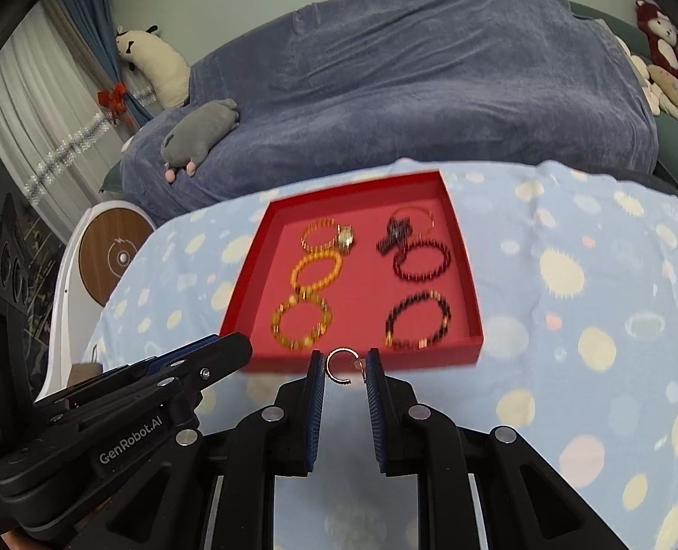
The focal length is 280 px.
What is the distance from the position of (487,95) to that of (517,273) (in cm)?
79.8

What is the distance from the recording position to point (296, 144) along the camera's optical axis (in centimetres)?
85.9

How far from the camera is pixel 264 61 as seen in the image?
3.547 ft

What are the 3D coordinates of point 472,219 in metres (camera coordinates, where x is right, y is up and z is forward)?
(0.168, 0.072, 0.324)

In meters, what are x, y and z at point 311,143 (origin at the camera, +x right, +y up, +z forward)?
(-0.091, 0.424, 0.843)

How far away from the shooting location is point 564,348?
190mm

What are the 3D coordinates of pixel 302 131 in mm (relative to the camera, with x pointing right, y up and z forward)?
(-126, 488, 865)

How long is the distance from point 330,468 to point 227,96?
63.81 inches

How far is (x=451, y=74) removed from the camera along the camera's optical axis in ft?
2.669

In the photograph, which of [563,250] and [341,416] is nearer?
[341,416]

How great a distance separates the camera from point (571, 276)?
228 millimetres

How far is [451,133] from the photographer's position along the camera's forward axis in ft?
2.362

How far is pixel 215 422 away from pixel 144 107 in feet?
6.221

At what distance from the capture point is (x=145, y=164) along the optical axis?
3.251 feet

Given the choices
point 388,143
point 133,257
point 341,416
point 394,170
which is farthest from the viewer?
point 133,257

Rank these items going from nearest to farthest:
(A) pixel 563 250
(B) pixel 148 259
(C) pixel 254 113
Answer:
(A) pixel 563 250 → (B) pixel 148 259 → (C) pixel 254 113

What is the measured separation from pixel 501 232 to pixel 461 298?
0.364 feet

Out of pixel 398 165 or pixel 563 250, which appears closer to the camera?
pixel 563 250

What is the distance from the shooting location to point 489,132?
0.681m

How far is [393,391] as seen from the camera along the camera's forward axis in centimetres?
9.0

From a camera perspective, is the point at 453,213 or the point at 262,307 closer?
the point at 453,213

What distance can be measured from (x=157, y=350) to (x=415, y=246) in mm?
390

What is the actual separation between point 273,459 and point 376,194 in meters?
0.354
